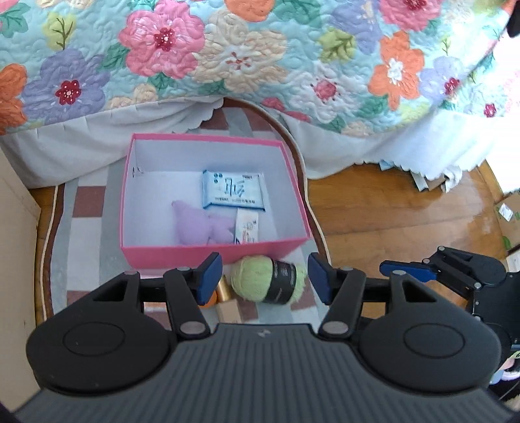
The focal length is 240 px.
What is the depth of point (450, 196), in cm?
91.1
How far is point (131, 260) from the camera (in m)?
0.311
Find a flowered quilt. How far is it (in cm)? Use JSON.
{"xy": [260, 59], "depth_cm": 33.7}
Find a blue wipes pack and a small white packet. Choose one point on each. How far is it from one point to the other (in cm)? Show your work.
Blue wipes pack: at (233, 191), depth ≈ 48.1 cm
Small white packet: at (246, 229), depth ≈ 44.5 cm
Offset in the image plane ≈ 7.7 cm
Depth offset = 48.1 - 44.5 = 3.6 cm
Straight-line distance = √(offset in the image plane² + depth offset²) = √(7.7² + 3.6²) = 8.5 cm
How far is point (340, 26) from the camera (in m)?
0.278
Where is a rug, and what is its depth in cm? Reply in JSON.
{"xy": [84, 233], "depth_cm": 34.9}
